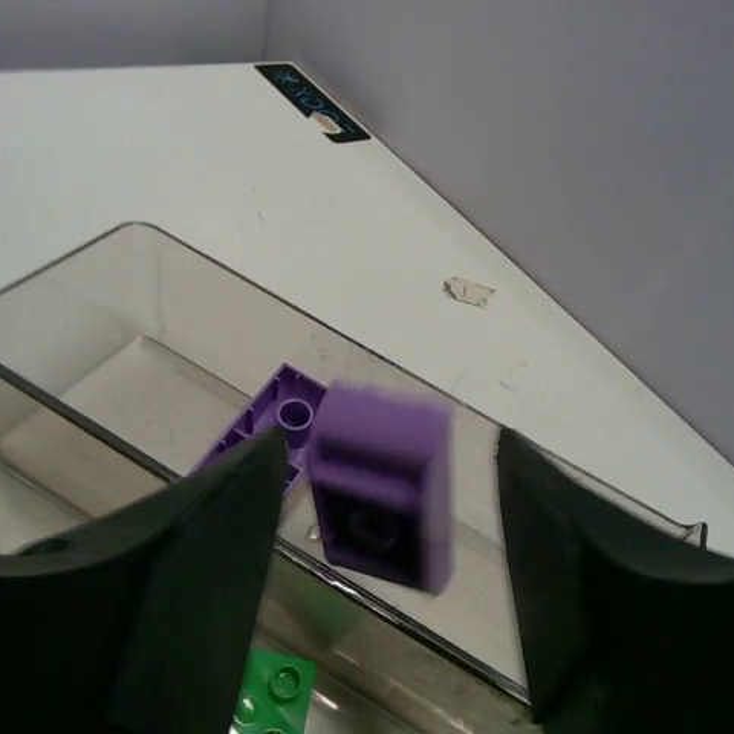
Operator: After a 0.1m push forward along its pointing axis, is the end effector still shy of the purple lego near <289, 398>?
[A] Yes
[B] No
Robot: [B]
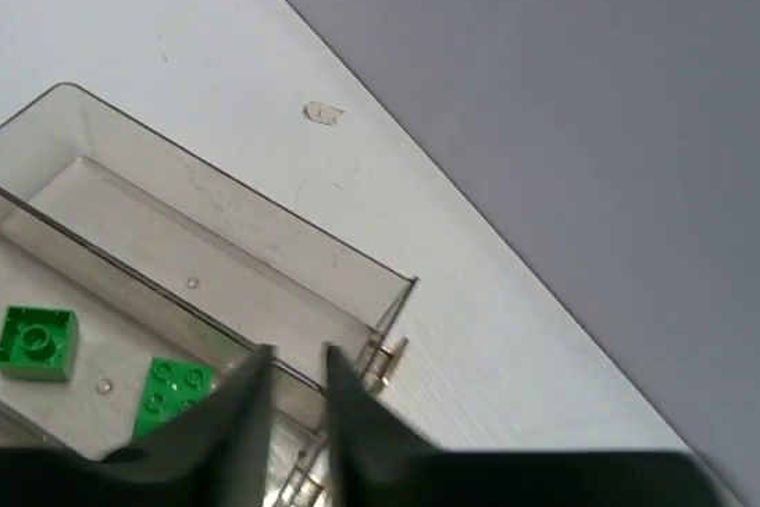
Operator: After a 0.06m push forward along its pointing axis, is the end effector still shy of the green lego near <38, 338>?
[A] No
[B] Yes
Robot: [B]
